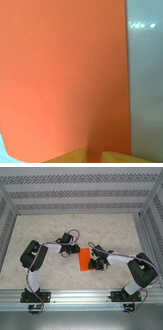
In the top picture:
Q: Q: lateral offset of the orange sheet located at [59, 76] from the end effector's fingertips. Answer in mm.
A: Around 19 millimeters to the left.
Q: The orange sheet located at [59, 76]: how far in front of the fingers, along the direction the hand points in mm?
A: About 6 millimeters.
